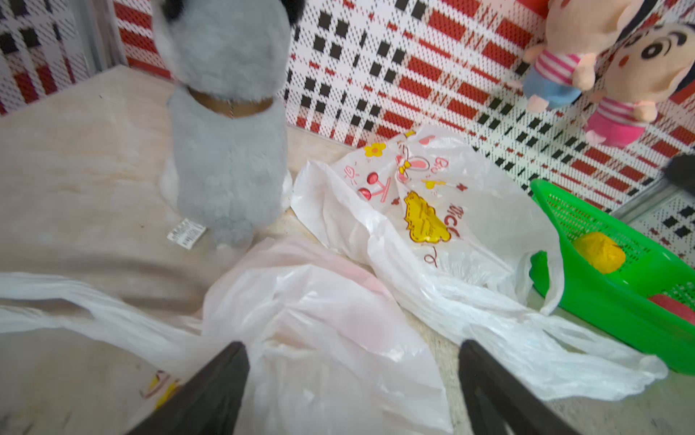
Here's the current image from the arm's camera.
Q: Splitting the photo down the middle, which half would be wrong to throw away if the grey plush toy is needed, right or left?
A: left
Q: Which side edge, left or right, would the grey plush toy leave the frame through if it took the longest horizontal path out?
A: right
